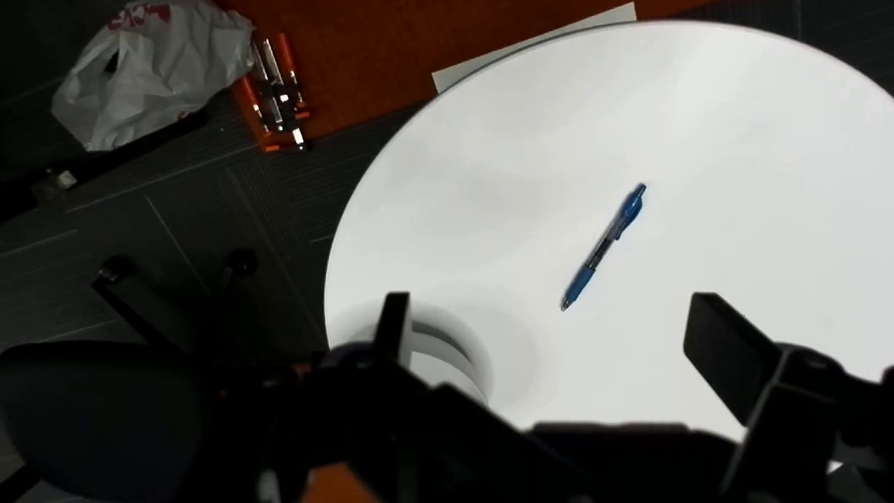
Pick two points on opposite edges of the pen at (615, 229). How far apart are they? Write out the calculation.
Actual span ~ 13.5 cm
Edges: (563, 311), (645, 185)
Span in the image = sqrt((645 - 563)**2 + (311 - 185)**2) = 150 px
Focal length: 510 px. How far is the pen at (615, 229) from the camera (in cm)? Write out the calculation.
Distance = focal length * actual span / span in the image = 510 * 13.5 / 150 = 45.9 cm
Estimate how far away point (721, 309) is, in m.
0.141
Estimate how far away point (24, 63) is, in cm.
121.1
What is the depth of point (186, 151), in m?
1.281
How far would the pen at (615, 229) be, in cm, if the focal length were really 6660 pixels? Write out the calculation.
Distance = focal length * actual span / span in the image = 6660 * 13.5 / 150 = 599.4 cm
